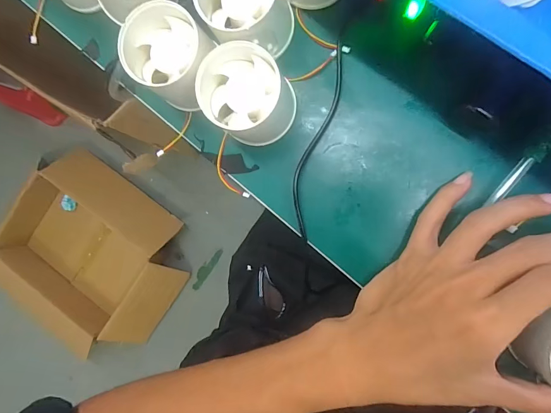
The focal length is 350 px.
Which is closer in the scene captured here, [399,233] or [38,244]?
[399,233]

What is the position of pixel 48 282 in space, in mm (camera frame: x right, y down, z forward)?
(-685, 231, 1111)

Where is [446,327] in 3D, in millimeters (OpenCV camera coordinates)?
(91, 64, 185)

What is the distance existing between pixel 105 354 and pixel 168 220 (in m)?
0.419

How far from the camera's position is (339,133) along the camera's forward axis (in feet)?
0.818

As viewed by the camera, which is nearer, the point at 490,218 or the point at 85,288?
the point at 490,218

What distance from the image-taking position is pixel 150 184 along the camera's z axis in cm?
104.9

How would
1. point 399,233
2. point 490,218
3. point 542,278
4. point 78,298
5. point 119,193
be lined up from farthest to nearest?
point 78,298 → point 119,193 → point 399,233 → point 490,218 → point 542,278

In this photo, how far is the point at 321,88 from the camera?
250 mm

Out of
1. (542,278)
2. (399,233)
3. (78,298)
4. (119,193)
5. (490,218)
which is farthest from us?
(78,298)

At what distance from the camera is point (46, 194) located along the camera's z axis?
107.6 cm

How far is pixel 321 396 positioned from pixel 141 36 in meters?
0.257

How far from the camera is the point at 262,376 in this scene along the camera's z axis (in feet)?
0.772

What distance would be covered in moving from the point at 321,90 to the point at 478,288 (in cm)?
16.1

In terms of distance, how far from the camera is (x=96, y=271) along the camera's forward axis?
42.79 inches

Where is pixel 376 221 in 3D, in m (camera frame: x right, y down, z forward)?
(0.071, 0.011, 0.244)

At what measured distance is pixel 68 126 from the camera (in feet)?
3.657

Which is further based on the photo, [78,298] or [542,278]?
[78,298]

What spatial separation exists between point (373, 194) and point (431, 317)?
89mm

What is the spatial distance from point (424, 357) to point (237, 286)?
0.981 ft

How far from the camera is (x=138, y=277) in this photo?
3.237 ft

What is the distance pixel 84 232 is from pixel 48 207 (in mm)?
144

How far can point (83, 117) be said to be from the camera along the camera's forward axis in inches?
24.61
